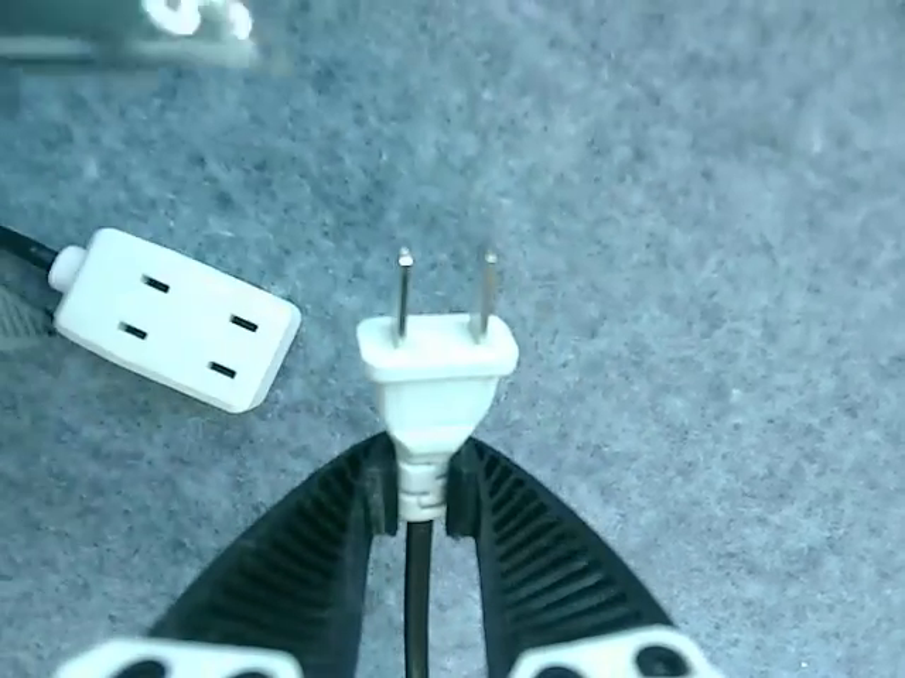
* **true length of the outlet block:** 5.1 cm
* **true distance the plug at (431, 360) to the outlet block at (177, 319):** 7.6 cm
* **required jaw opening for the outlet block:** 2.9 cm
* **the outlet block vs the plug nearer:** the plug
